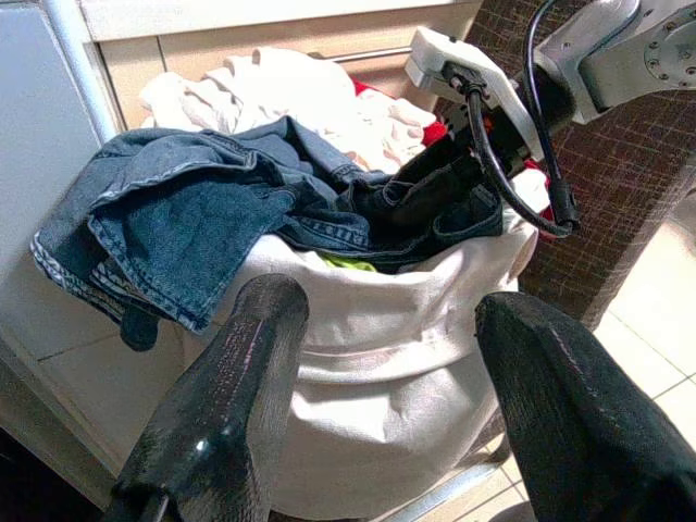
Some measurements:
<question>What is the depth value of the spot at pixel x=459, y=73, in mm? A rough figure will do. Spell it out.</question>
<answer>Two hundred thirty-six millimetres.</answer>
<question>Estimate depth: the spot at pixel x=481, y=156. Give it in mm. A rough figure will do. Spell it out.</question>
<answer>Two hundred twelve millimetres.</answer>
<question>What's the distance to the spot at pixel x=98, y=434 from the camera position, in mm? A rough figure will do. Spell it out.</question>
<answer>Five hundred thirty millimetres.</answer>
